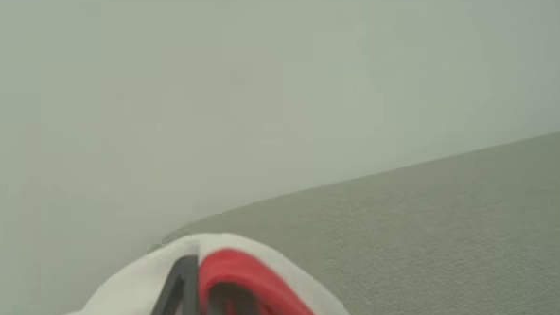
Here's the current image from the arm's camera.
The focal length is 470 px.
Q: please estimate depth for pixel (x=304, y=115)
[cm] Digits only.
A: 63.6
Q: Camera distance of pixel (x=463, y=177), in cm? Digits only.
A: 53.5
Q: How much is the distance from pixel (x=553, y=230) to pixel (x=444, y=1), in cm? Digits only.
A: 35.1
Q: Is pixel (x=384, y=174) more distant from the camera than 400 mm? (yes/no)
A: Yes
